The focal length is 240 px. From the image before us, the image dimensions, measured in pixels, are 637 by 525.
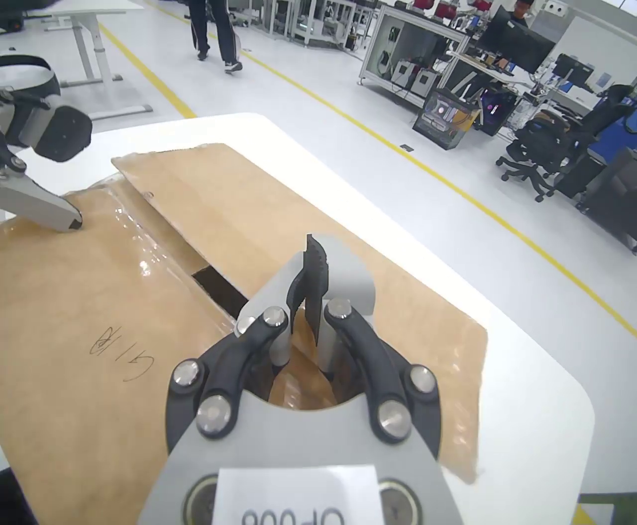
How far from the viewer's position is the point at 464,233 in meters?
1.540

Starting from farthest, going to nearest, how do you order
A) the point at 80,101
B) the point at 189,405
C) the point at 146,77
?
the point at 146,77 → the point at 80,101 → the point at 189,405

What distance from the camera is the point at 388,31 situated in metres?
2.590

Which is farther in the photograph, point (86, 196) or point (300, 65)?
point (300, 65)

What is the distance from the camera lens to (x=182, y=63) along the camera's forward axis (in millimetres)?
2310

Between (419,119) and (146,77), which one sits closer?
(146,77)

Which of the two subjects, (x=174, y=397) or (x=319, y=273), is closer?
(x=174, y=397)

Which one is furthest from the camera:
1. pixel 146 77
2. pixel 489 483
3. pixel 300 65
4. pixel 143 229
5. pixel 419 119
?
pixel 300 65

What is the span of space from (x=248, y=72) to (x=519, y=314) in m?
3.198

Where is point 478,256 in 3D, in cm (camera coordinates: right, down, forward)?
(106.7, 0.1, 142.9)

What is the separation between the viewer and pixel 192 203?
187 mm

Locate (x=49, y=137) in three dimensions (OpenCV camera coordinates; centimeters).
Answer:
(-23.4, -10.9, 19.8)

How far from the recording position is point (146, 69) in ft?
6.852

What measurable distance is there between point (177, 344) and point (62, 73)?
2.864m

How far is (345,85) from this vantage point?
9.372 feet

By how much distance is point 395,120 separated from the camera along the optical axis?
2483mm

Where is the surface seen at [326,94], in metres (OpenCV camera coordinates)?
(0.204, -1.770, 2.531)

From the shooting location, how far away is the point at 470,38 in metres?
2.087

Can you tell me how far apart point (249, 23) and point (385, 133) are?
375.8cm

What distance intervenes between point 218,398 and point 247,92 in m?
2.686

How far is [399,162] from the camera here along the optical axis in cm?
193.3

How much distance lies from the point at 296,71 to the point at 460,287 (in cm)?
338.8

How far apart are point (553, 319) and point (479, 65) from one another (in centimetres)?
228.8
